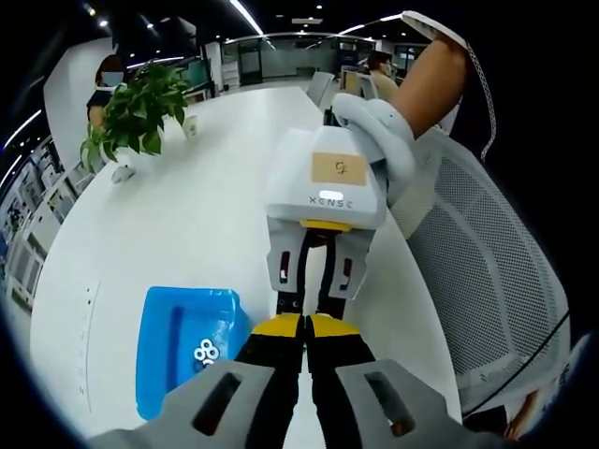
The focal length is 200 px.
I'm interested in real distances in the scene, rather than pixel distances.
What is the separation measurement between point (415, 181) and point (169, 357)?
463 mm

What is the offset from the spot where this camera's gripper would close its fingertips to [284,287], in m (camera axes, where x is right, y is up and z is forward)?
(-0.018, 0.008, 0.040)

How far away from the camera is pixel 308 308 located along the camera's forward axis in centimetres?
22.0

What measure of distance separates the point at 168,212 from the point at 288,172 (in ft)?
1.20

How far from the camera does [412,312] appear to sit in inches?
8.06

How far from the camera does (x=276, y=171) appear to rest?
0.316 feet

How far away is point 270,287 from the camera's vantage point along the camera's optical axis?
9.38 inches

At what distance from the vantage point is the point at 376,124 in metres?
0.09

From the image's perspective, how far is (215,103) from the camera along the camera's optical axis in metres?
1.09

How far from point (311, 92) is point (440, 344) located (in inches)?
51.19

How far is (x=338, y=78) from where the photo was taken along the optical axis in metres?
4.50

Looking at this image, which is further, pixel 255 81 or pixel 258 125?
pixel 255 81

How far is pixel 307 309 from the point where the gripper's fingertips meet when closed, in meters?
0.11

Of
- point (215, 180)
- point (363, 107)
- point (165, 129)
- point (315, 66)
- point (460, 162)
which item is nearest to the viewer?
point (363, 107)

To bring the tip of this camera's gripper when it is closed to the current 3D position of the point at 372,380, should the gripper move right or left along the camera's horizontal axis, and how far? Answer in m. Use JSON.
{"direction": "right", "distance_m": 0.020}

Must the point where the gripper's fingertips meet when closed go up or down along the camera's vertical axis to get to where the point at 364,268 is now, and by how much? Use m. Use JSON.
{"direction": "up", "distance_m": 0.024}

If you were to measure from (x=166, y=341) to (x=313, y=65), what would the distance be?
6.34 m

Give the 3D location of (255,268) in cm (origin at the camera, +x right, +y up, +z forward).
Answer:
(-6.3, -5.8, 25.7)

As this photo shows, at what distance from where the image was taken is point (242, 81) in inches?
180.88

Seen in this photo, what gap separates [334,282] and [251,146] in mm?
478

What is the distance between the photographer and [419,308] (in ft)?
0.68

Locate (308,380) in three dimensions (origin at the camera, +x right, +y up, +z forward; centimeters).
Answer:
(0.6, -16.2, 16.0)

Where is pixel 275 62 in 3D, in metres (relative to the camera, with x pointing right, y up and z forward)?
(-0.778, 4.720, 4.209)

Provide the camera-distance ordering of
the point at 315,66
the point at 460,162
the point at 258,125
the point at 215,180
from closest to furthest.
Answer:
the point at 460,162 < the point at 215,180 < the point at 258,125 < the point at 315,66

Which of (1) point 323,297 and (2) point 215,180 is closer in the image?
(1) point 323,297

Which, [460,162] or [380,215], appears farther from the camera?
[460,162]
